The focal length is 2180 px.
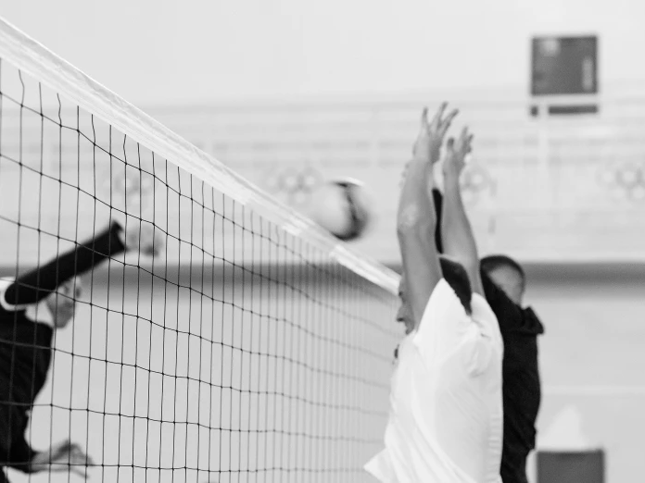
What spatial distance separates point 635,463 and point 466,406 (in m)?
10.8

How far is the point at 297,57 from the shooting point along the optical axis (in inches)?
910

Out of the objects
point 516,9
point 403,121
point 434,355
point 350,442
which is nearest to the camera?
point 434,355

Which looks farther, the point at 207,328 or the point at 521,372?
the point at 207,328

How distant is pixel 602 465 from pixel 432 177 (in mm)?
8264

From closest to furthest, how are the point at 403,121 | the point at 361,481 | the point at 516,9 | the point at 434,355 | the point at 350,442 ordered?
the point at 434,355 → the point at 361,481 → the point at 350,442 → the point at 403,121 → the point at 516,9

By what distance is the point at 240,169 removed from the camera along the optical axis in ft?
70.0

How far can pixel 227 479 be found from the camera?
1245 cm

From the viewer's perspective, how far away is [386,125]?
69.4 feet

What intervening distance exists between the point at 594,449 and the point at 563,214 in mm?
3664

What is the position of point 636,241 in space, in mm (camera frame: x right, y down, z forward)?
(2536, 4, 17625)

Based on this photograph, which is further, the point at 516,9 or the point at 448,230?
the point at 516,9

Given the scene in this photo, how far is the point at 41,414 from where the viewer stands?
16.4 meters

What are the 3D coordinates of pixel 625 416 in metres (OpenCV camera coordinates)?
(2.29, 1.33, 16.50)

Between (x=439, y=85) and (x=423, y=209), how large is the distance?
1630cm

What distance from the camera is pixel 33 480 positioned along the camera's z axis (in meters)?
14.6

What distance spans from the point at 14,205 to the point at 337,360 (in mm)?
7433

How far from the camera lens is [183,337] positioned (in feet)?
49.0

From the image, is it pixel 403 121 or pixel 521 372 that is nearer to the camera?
pixel 521 372

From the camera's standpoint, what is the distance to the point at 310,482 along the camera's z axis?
9.59 meters

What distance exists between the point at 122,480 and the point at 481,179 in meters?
6.82

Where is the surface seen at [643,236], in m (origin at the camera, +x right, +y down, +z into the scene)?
(2.60, -0.04, 17.64)

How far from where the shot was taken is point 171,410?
15314mm
